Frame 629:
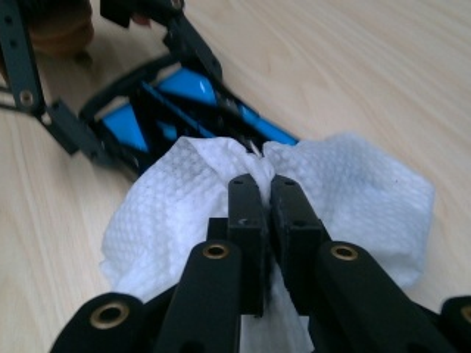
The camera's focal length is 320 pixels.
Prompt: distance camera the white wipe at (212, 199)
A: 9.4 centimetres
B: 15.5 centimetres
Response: A

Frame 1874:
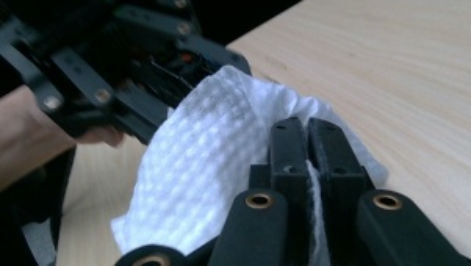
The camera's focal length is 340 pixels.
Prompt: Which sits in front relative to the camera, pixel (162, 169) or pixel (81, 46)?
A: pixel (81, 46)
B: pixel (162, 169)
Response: B

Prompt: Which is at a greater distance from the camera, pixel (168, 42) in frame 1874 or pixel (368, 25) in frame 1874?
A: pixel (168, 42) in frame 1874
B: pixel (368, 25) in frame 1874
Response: B

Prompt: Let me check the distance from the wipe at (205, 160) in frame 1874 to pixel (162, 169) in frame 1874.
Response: 1.3 centimetres

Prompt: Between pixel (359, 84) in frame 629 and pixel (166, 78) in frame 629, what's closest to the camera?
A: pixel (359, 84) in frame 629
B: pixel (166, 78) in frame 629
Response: B

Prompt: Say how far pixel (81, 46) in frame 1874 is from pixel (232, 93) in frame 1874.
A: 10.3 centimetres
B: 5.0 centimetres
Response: A

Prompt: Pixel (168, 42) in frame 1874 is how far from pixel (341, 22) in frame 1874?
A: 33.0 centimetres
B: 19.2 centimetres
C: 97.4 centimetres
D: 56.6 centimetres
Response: A

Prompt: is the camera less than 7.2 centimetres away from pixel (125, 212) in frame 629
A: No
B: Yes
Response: A

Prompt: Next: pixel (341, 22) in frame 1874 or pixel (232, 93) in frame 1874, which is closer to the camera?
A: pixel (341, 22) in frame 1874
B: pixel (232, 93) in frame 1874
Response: B

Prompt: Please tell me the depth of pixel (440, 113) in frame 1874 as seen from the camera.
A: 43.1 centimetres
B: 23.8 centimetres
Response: B

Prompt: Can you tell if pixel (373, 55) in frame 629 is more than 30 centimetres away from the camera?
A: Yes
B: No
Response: B

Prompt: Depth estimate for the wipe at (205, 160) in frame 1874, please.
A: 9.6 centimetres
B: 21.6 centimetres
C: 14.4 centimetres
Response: A

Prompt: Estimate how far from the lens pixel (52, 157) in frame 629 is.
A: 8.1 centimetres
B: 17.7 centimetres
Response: B

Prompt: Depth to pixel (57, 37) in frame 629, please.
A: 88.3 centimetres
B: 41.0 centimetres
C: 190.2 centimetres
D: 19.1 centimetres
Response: D

